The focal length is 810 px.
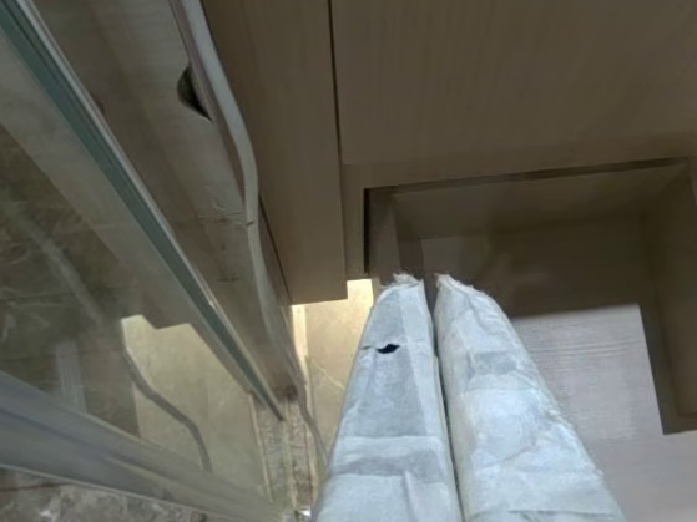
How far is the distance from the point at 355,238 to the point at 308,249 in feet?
0.13

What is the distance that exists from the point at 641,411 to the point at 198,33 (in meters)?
0.56

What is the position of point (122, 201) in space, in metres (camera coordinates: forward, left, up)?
(0.329, 0.091, 0.023)

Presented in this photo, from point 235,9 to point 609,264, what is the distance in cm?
48.5

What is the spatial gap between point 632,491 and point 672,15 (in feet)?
1.40

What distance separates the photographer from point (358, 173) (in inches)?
23.09

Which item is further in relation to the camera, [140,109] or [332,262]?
[332,262]

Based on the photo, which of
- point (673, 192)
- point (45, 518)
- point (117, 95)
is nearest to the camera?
point (117, 95)

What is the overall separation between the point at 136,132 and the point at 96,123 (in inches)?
1.76

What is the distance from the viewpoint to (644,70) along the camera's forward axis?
0.47 m

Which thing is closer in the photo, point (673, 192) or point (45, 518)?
point (673, 192)

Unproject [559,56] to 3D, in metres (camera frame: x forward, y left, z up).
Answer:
(0.446, -0.113, 0.109)

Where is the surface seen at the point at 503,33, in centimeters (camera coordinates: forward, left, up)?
(42.1, -7.8, 11.4)

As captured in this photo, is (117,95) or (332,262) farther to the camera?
(332,262)

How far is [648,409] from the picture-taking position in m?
0.71

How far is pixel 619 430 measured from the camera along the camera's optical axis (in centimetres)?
70.3

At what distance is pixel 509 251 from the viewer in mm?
756

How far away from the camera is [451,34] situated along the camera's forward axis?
419 mm

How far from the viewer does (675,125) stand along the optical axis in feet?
1.77

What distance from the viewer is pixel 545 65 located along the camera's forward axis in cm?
45.3

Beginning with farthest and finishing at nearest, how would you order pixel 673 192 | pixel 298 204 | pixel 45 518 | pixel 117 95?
pixel 45 518 > pixel 673 192 > pixel 298 204 > pixel 117 95

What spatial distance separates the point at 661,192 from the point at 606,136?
7.31 inches

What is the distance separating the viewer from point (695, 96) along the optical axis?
50.5 centimetres
